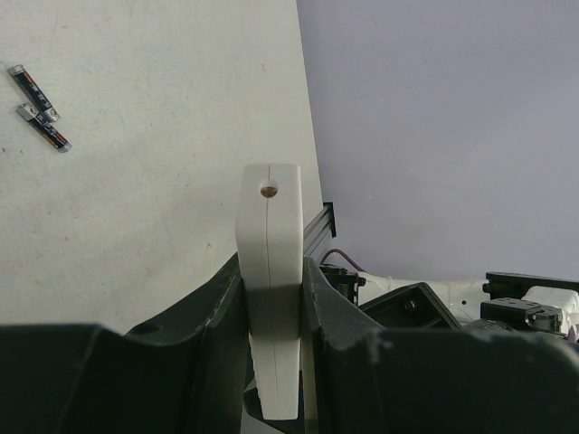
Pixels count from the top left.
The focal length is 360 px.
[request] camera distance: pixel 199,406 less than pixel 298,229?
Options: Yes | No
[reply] Yes
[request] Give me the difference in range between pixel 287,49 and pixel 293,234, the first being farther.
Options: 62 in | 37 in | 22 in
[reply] 22 in
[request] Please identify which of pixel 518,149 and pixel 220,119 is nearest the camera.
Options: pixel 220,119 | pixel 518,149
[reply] pixel 220,119
